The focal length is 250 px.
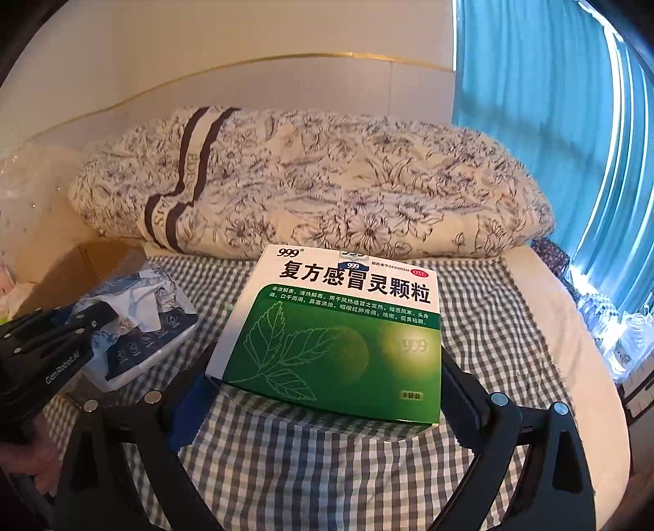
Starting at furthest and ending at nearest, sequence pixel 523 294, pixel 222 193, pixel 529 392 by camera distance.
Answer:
pixel 222 193 > pixel 523 294 > pixel 529 392

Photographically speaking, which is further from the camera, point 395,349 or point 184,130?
point 184,130

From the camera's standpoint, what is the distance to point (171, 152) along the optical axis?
668 millimetres

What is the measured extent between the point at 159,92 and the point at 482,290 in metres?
1.72

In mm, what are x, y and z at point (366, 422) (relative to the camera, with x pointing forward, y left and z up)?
(74, -13, -50)

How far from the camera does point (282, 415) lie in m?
0.09

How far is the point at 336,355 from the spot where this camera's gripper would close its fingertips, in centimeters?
4.4

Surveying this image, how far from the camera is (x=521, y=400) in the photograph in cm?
24.7

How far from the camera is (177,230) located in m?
0.51

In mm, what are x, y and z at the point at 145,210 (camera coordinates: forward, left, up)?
(512, 466, 165)

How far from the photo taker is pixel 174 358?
1.070 feet

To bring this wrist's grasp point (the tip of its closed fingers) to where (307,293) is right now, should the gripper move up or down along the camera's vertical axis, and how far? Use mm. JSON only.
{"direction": "up", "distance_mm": 29}

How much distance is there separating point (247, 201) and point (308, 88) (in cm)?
78.0

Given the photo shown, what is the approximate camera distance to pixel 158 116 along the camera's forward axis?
39.29 inches

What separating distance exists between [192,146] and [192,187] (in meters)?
0.15

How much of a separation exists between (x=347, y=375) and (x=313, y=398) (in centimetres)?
1.4

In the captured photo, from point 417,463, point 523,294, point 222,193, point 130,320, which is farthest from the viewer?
point 222,193

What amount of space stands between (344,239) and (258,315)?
41.5 cm

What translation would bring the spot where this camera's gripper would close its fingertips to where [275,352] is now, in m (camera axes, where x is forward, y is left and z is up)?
(-0.043, 0.020, 0.009)

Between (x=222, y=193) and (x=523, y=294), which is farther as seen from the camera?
(x=222, y=193)

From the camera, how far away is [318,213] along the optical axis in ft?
1.67

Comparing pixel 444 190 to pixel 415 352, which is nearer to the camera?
pixel 415 352

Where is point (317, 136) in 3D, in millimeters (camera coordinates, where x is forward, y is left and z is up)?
(680, 27, 417)

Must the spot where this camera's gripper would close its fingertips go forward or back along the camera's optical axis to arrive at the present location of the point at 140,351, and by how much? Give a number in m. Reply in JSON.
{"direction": "forward", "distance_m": 0.023}

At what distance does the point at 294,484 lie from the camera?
19.9 centimetres

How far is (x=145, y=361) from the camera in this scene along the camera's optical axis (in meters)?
0.15

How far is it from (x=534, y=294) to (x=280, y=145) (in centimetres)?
78.7
